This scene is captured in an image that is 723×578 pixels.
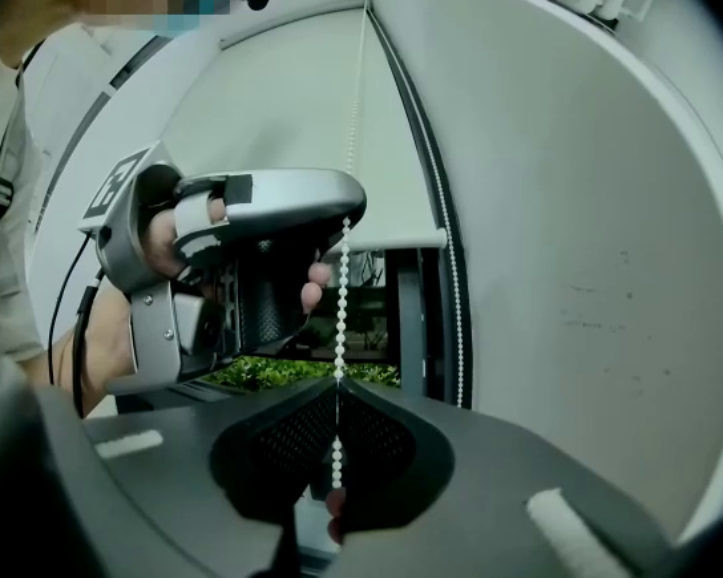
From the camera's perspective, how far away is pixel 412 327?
0.270 m

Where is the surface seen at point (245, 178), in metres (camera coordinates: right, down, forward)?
(-0.054, -0.053, 0.079)

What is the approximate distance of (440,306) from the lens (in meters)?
0.238

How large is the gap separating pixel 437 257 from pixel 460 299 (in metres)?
0.059

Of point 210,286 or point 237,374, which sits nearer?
point 210,286

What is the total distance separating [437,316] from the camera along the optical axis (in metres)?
0.253

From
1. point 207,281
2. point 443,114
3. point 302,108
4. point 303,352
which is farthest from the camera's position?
point 303,352

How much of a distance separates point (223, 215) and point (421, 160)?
0.291m

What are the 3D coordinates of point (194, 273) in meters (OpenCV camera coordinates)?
(-0.095, -0.009, 0.093)

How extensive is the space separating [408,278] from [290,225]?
21.4 cm

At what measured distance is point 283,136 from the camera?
0.949ft

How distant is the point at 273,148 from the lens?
285 millimetres

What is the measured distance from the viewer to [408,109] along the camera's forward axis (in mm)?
287

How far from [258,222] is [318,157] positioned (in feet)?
0.849

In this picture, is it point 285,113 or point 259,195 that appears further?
point 285,113

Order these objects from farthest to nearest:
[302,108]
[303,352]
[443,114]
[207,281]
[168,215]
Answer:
[303,352] → [302,108] → [443,114] → [207,281] → [168,215]

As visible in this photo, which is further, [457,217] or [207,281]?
[457,217]

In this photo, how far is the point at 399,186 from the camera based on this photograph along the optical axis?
10.25 inches

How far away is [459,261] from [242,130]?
464mm

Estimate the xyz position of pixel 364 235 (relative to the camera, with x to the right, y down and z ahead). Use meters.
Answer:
(0.005, -0.067, 0.250)

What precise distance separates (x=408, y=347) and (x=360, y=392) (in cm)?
19.1

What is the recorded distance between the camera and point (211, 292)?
0.348ft

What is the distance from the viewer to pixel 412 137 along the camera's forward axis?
0.275 meters
